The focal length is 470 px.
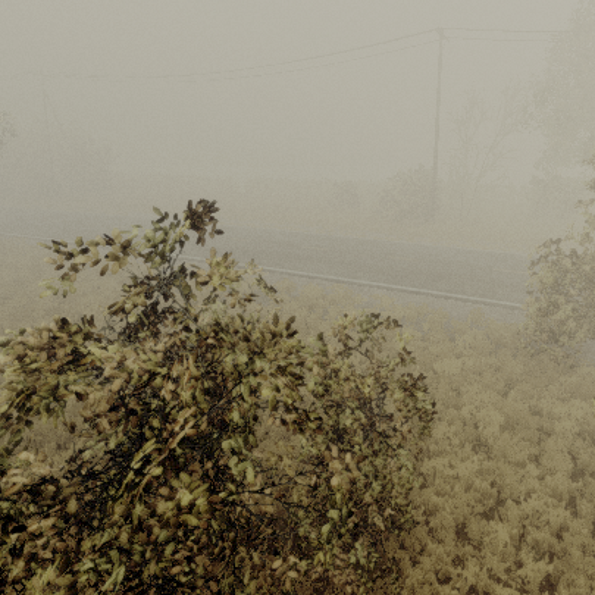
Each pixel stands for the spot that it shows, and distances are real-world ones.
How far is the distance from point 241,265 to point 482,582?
1790cm

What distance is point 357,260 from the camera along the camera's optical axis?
22471mm

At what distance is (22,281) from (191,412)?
2252cm

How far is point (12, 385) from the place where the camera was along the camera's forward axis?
455 centimetres

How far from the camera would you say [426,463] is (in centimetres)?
921

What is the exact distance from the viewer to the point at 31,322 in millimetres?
17876

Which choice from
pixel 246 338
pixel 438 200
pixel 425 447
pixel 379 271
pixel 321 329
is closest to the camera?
pixel 246 338

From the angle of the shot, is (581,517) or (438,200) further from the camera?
(438,200)

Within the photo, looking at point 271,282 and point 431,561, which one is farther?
point 271,282

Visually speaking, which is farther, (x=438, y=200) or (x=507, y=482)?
(x=438, y=200)

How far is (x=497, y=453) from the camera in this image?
9593 millimetres

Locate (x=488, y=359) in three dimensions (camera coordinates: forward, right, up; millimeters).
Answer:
(13056, 5454, -1714)

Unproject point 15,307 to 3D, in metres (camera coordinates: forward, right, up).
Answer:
(18.44, -10.14, -0.25)

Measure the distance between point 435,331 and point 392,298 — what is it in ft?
11.6

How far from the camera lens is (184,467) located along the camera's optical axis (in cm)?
438

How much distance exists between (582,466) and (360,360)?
5991 mm

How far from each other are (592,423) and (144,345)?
967cm

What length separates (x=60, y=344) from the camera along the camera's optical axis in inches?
190

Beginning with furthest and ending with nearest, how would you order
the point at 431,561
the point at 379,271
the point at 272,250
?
the point at 272,250, the point at 379,271, the point at 431,561

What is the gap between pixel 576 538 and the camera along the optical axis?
23.9ft
